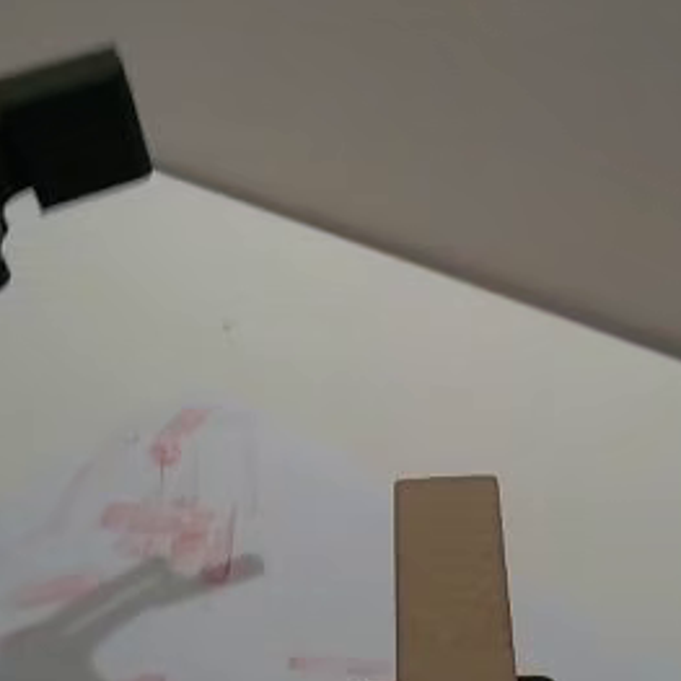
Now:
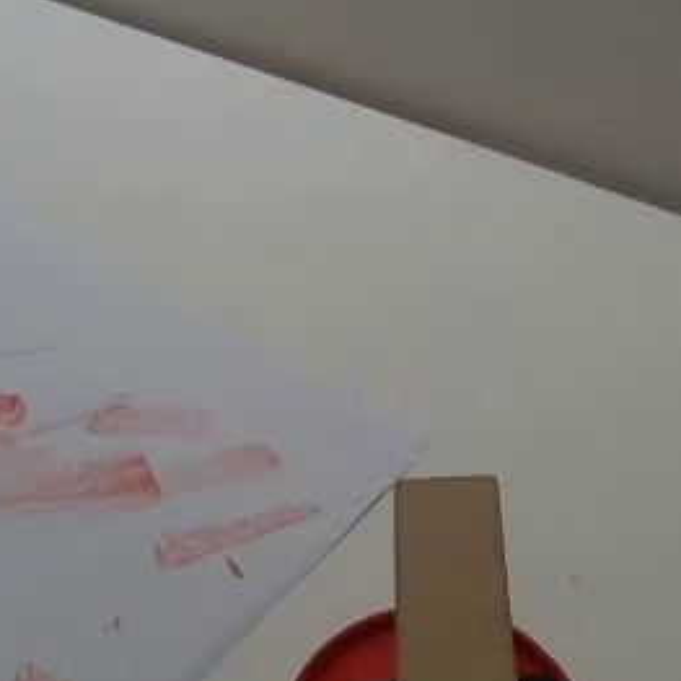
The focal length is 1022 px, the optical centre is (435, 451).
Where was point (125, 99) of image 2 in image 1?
[494, 372]
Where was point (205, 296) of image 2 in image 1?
[611, 603]
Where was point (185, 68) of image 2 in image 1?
[545, 337]
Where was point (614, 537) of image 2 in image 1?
out of view
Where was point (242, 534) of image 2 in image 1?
out of view
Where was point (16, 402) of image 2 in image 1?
out of view
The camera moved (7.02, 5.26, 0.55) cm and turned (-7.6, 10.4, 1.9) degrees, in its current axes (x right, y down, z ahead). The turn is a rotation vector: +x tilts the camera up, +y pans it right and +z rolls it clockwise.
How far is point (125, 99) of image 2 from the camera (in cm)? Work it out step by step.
In image 1: (494, 372)
Lens distortion: small
Without the rotation = (494, 372) rotated by (7.6, -10.4, -1.9) degrees = (302, 233)
Disparity in x = 302 − 125 = 177 px
Pixels from centre = 302 − 435 = -133 px
Depth = (focal length × move right − pixels from centre × move ahead) ÷ disparity = (1022 × 7.02 − (-133) × 0.55) ÷ 177 = (7174.44 − (-73.15)) ÷ 177 = 7247.59 ÷ 177 = 40.9 cm
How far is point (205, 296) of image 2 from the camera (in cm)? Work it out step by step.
In image 1: (611, 603)
Lens distortion: small
Without the rotation = (611, 603) rotated by (7.6, -10.4, -1.9) degrees = (425, 462)
Disparity in x = 425 − 205 = 220 px
Pixels from centre = 425 − 435 = -10 px
Depth = (focal length × move right − pixels from centre × move ahead) ÷ disparity = (1022 × 7.02 − (-10) × 0.55) ÷ 220 = (7174.44 − (-5.5)) ÷ 220 = 7179.94 ÷ 220 = 32.6 cm
